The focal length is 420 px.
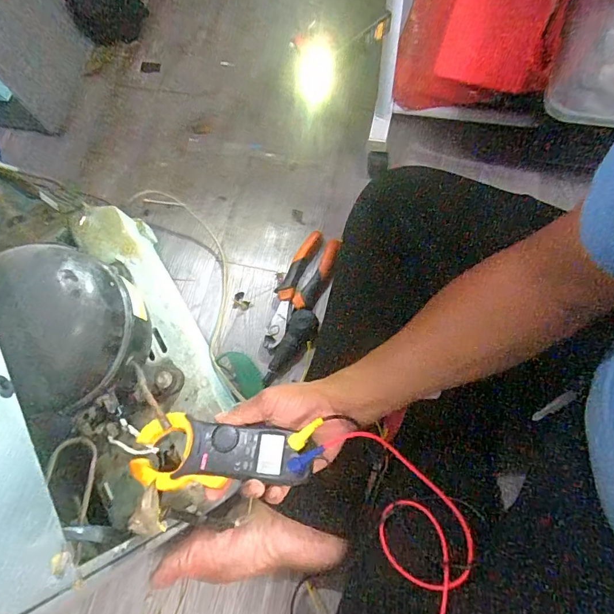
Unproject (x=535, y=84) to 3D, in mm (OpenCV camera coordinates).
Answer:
(280, -273, 508)

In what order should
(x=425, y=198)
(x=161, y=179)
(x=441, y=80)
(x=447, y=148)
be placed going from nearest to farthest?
(x=425, y=198), (x=441, y=80), (x=447, y=148), (x=161, y=179)

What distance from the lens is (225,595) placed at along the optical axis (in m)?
0.542

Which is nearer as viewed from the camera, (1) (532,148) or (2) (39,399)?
(2) (39,399)

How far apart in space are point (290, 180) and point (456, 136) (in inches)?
10.31

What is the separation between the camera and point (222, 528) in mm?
474

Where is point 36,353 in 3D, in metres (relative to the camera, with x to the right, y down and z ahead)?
(-0.245, 0.041, 0.385)

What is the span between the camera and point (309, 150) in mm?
656

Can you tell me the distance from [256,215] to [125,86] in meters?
0.349

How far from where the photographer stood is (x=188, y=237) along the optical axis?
663mm

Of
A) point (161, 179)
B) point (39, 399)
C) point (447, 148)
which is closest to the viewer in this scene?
point (39, 399)

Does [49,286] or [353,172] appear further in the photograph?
[353,172]

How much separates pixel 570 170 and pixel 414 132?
223 mm

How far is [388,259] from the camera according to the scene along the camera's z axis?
53.4 cm

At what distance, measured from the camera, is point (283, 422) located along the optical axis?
0.418 m

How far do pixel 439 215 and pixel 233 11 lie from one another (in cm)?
51.8

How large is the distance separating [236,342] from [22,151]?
23.10 inches

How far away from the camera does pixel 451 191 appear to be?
0.481m

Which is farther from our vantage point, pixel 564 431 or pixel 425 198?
pixel 425 198

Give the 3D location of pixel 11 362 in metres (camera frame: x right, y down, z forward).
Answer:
(-0.261, 0.048, 0.376)

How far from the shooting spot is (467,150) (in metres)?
0.632

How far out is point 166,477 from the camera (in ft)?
1.375

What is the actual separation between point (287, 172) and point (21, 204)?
0.375 metres
